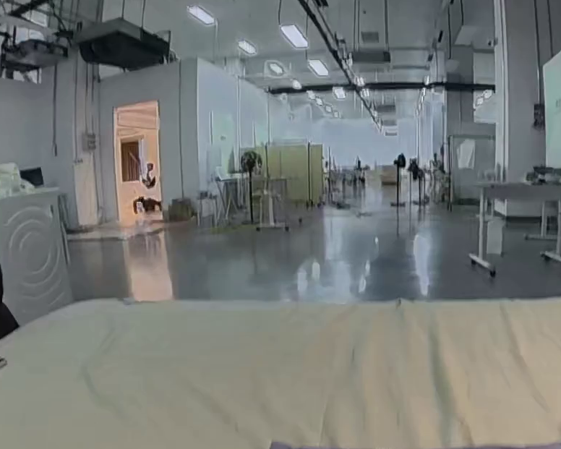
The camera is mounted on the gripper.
**Question:** Which one's further back, pixel (410,332) or pixel (238,207)?
**Answer:** Pixel (238,207) is the more distant one.

**Question:** Tell me the distance between the camera and pixel (176,22). Measure in metres.
**Answer:** About 7.23 meters.

**Question:** Which is nearer to the camera, would you say: pixel (257,309) or pixel (165,61)?
**Answer:** Pixel (257,309) is the nearer one.

**Question:** Range to pixel (350,199)? Measure in metres.
**Answer:** 6.95 meters or so.

**Question:** From where this photo was taken, how far away is pixel (447,275)? Measure in metres.
**Answer:** 3.03 meters or so.

